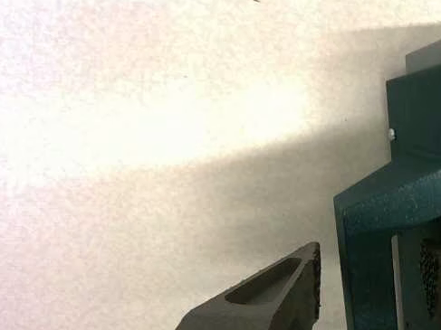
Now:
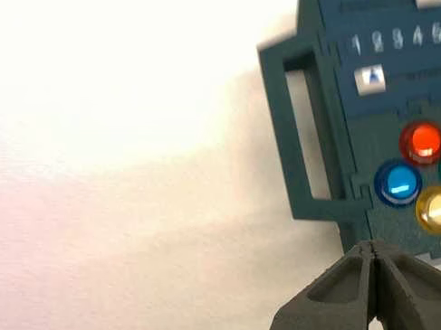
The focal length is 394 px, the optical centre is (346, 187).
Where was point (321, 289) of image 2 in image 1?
on the gripper
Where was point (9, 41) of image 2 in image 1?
out of view
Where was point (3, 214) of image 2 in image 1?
out of view
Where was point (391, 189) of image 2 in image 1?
out of view
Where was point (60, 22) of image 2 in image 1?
out of view
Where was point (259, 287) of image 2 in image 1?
out of view
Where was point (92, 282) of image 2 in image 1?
out of view
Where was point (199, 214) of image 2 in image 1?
out of view
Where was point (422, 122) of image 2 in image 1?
out of view
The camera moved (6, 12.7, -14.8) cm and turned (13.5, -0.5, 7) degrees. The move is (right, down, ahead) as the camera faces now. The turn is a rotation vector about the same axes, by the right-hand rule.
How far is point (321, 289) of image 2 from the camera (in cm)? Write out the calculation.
In image 1: it moves with the camera, so can't triangulate
Depth by eye ~ 9.4 cm
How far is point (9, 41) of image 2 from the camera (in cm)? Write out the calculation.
In image 1: out of view, so can't triangulate
Depth by eye ~ 31.7 cm
